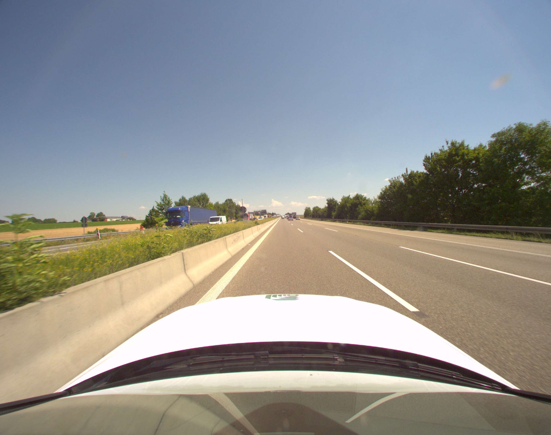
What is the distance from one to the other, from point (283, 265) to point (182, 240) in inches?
123

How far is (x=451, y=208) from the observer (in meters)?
20.7

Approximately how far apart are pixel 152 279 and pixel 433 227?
27413mm

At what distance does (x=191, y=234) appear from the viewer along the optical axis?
26.6 ft

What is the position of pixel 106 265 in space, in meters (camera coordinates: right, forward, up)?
(-2.36, 2.81, -0.66)

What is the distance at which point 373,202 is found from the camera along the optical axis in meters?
39.5

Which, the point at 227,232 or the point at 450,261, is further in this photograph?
the point at 227,232

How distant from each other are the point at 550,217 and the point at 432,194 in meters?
10.4

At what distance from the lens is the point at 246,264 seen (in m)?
6.71

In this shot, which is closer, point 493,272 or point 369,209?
point 493,272

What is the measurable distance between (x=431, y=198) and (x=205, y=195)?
5678cm

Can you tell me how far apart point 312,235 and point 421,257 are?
9.72m

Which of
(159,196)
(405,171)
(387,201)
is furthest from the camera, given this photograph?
(159,196)

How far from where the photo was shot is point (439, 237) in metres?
14.2

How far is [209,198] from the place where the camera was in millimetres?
66440

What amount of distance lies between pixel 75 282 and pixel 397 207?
103ft

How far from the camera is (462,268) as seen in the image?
5783mm

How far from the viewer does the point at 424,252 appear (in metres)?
8.30

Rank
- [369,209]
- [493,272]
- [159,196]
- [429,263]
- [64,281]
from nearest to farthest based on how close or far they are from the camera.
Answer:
[64,281] → [493,272] → [429,263] → [369,209] → [159,196]

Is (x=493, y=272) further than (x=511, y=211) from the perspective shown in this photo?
No

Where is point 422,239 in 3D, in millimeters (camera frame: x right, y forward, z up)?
(9176, 13168, -1430)

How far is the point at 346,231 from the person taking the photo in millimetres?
19872

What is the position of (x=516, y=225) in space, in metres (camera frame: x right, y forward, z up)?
(16.79, 14.61, -0.61)
